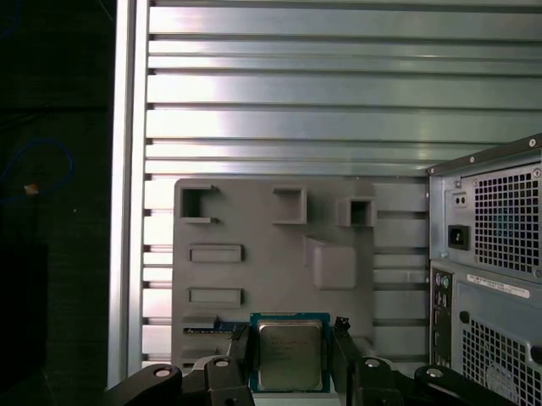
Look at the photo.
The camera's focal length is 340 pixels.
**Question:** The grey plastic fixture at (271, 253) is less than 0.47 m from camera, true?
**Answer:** yes

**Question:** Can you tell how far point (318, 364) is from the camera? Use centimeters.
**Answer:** Somewhere near 15.5 cm.

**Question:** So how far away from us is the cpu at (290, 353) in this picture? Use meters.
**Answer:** Roughly 0.155 m.

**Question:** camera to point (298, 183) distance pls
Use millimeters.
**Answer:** Estimated at 371 mm.

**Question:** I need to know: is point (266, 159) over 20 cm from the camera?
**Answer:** yes

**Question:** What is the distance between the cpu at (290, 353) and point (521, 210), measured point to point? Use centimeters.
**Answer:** I get 21.5 cm.

